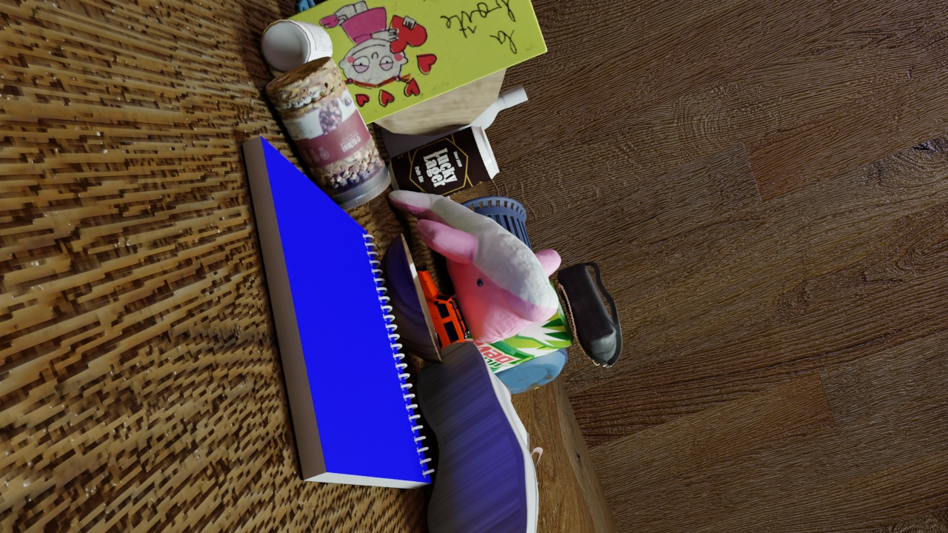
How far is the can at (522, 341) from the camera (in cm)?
79.8
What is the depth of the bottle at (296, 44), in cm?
57.6
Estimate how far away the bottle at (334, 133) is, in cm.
52.5
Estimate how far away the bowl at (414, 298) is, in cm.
59.3
